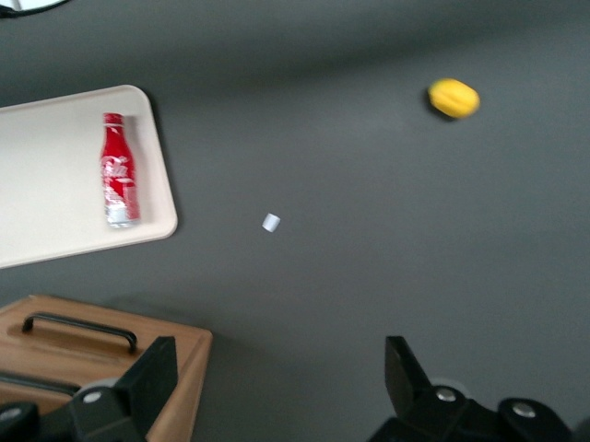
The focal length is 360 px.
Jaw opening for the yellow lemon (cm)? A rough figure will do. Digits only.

6

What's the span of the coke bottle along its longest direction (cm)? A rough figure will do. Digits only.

19

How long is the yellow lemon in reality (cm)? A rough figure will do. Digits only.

9

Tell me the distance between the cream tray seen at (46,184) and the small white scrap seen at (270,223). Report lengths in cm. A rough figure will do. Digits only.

40

